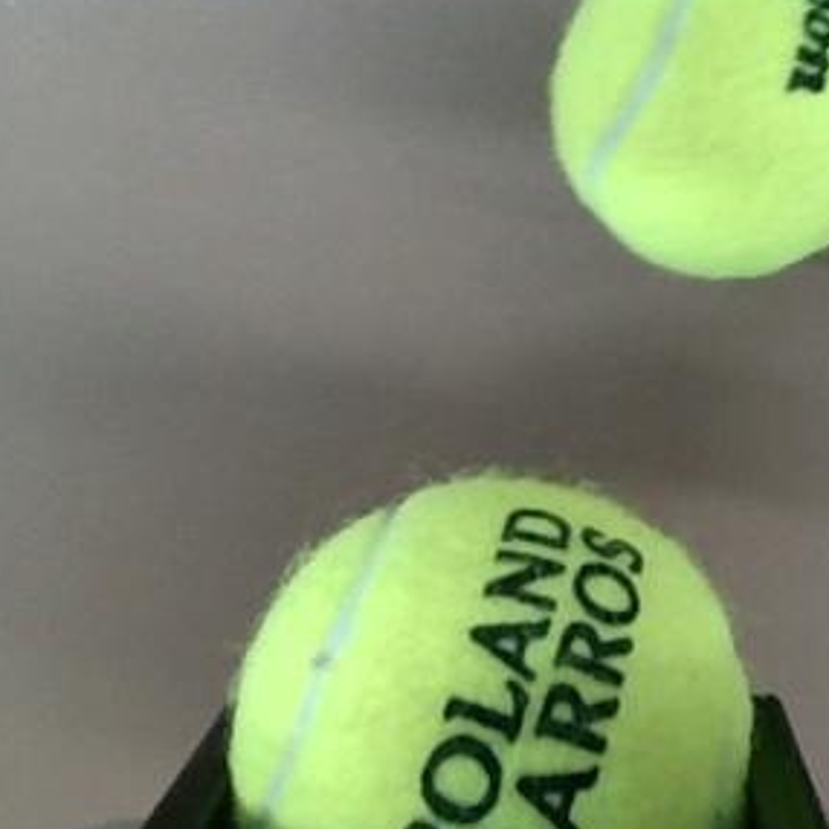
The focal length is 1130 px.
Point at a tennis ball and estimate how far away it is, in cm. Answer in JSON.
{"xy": [491, 708], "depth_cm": 11.4}
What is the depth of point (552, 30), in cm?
26.1
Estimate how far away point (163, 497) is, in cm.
33.0
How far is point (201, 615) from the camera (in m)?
0.338
